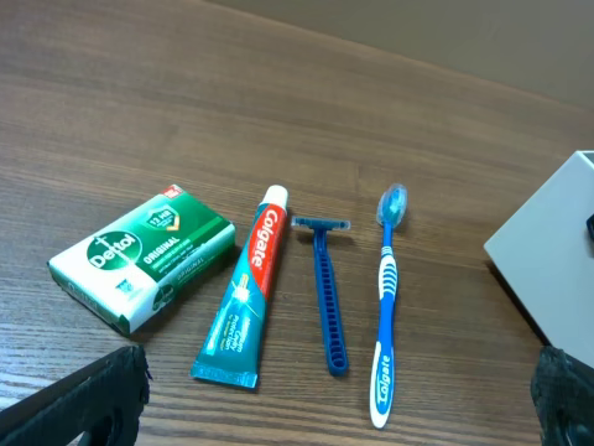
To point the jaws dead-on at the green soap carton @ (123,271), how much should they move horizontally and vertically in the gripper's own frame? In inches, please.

It's 4.6 inches left and 1.8 inches down.

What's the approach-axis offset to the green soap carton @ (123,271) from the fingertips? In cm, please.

10.9 centimetres ahead.

